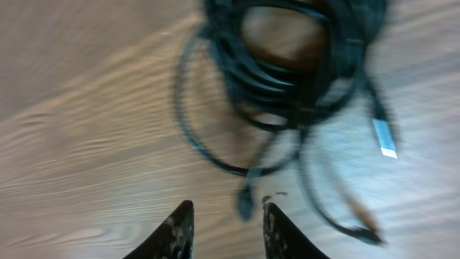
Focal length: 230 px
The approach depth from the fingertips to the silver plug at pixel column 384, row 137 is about 2 inches.
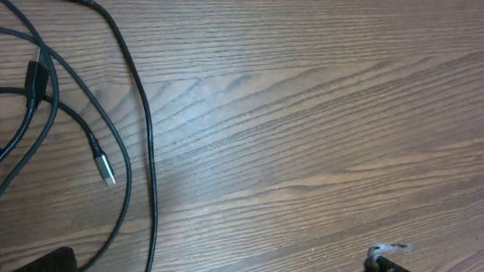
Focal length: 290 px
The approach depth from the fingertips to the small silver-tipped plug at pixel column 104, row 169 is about 6 inches.
